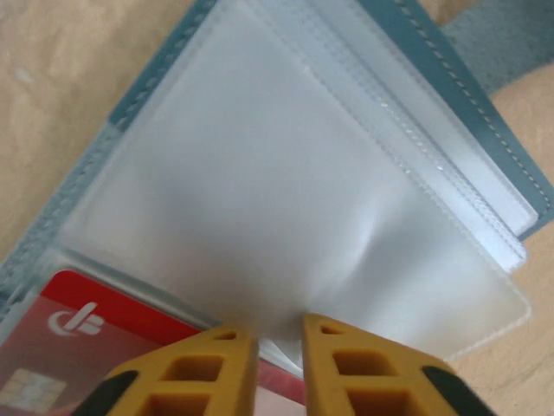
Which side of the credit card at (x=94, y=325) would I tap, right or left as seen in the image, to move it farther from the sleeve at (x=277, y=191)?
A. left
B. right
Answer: B
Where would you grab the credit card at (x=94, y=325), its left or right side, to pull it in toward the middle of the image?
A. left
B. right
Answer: B
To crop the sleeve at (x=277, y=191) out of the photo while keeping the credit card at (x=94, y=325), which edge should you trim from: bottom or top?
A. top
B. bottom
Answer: A
